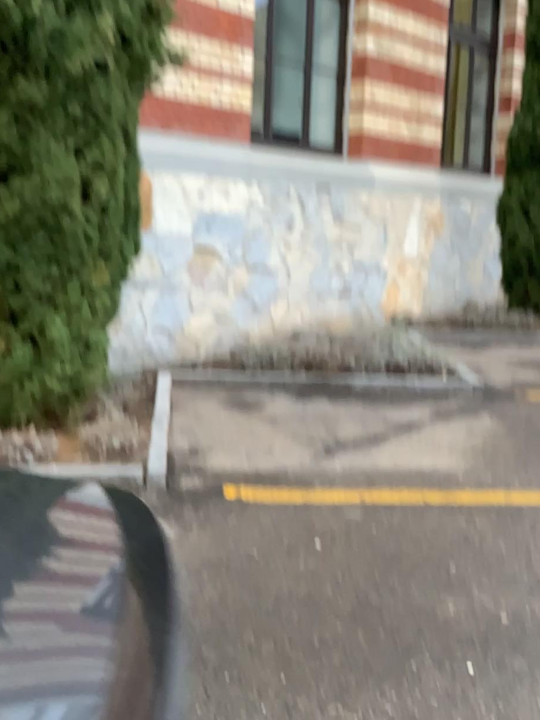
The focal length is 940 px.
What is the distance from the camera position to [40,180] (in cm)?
430

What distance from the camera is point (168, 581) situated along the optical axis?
980 millimetres

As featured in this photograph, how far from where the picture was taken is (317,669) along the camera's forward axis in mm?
2794

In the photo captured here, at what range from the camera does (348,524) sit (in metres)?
3.96

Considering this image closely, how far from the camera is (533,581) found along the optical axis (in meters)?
3.43

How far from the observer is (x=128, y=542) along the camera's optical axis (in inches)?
40.5

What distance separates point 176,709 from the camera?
799 millimetres

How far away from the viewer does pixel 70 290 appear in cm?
459

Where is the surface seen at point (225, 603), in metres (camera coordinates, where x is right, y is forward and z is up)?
(-0.15, 3.19, -0.80)

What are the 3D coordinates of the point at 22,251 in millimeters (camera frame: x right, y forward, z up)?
(-1152, 4390, 507)

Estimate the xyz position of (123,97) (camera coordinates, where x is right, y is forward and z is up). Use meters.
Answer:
(-0.72, 4.55, 1.28)

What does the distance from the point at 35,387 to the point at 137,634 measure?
3866mm

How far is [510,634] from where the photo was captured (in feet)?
9.97
